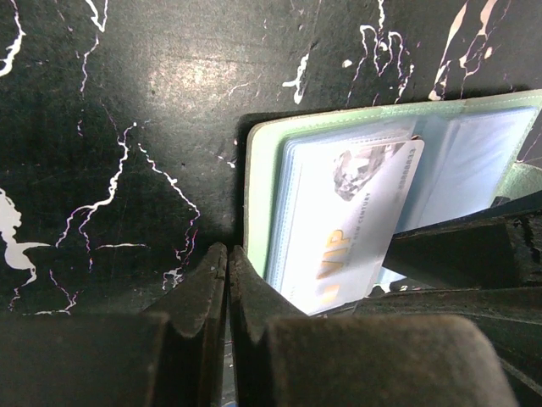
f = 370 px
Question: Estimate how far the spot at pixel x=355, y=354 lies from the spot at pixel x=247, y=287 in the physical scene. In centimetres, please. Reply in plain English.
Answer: The 3D distance between the spot at pixel x=247, y=287 and the spot at pixel x=355, y=354 comes to 6.6 centimeters.

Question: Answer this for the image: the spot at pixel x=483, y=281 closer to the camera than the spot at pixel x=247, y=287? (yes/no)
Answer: no

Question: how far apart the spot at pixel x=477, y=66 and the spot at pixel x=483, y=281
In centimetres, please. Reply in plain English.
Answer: The vector from the spot at pixel x=477, y=66 to the spot at pixel x=483, y=281 has a length of 9.1 centimeters.

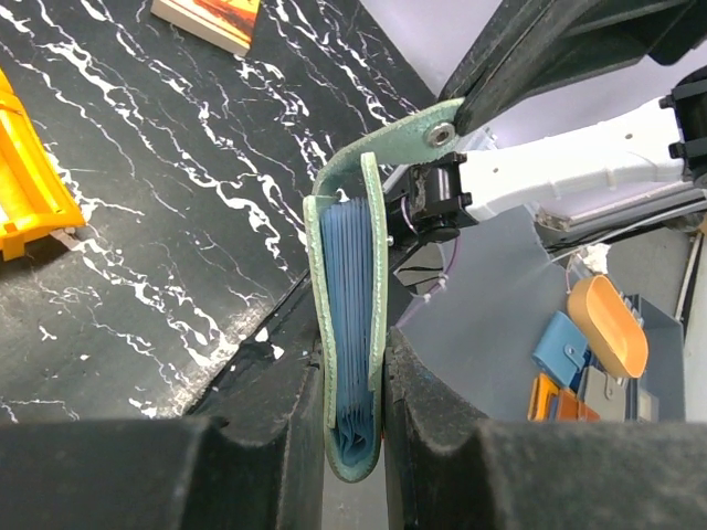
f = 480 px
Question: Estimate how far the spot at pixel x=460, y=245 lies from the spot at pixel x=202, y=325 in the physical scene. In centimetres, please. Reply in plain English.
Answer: The 3D distance between the spot at pixel x=202, y=325 and the spot at pixel x=460, y=245 comes to 39.0 centimeters.

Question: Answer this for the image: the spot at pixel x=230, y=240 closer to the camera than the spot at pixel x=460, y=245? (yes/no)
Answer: yes

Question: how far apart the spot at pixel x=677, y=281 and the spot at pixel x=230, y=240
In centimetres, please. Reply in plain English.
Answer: The vector from the spot at pixel x=677, y=281 to the spot at pixel x=230, y=240 has a length of 322.8 centimeters.

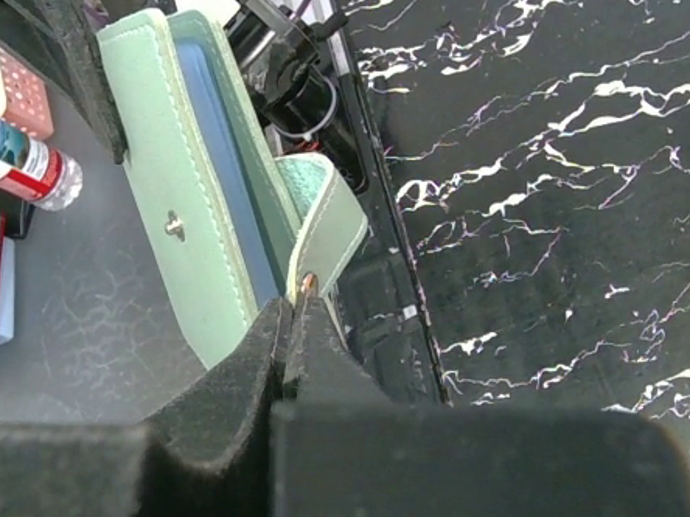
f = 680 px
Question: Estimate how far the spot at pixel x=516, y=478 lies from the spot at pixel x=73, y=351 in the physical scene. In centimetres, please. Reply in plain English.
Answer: The 3D distance between the spot at pixel x=73, y=351 and the spot at pixel x=516, y=478 comes to 69.8 centimeters.

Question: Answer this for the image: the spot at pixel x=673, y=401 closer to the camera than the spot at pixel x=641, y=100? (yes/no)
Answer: yes

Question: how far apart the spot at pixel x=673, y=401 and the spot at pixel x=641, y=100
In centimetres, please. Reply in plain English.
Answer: The vector from the spot at pixel x=673, y=401 to the spot at pixel x=641, y=100 has a length of 22.0 centimeters.

